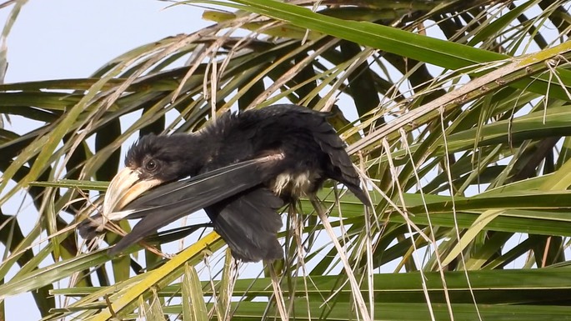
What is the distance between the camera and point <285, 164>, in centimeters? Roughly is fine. Around 170 cm.
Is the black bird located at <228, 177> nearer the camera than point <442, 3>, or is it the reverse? That's the black bird located at <228, 177>.
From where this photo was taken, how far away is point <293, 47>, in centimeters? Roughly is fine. It's about 228 cm away.
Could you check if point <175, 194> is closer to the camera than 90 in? Yes
